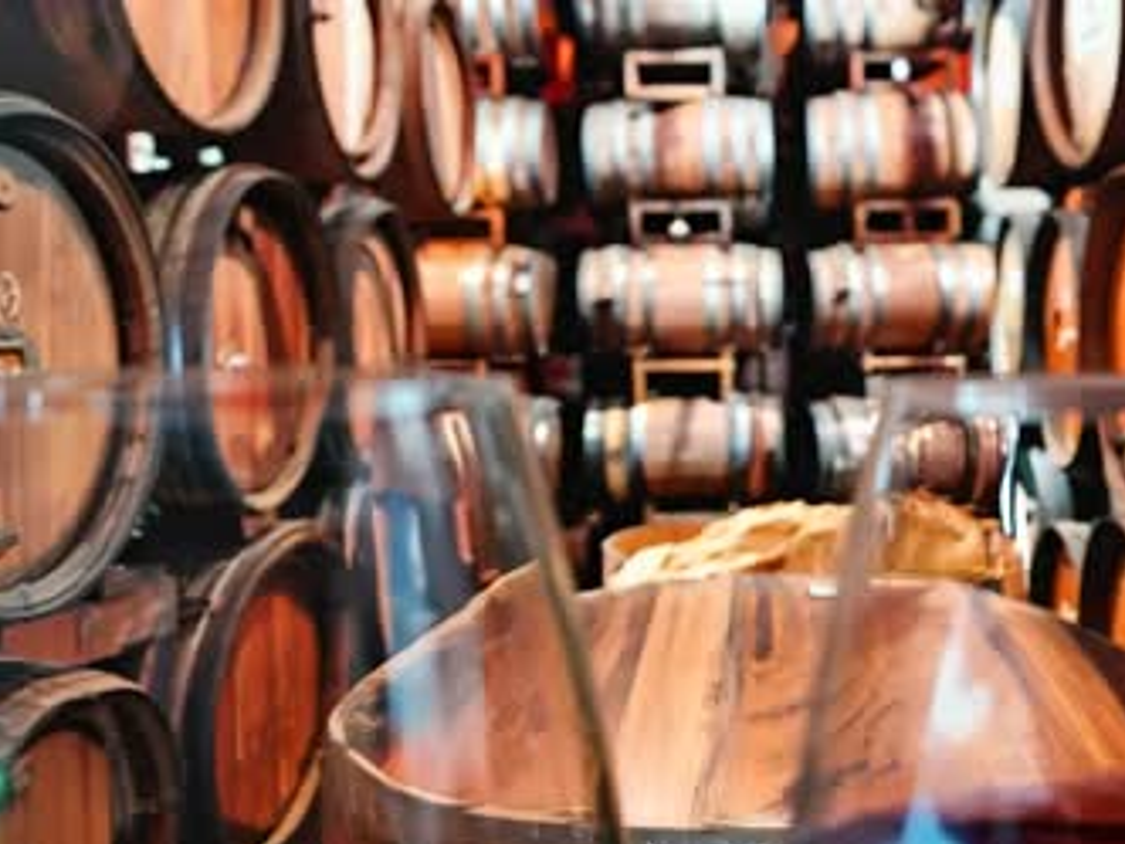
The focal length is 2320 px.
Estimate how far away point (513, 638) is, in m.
1.81
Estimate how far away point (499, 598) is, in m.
1.81
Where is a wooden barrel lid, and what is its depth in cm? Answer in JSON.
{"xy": [245, 330], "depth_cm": 408.1}
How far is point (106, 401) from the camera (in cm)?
180.1
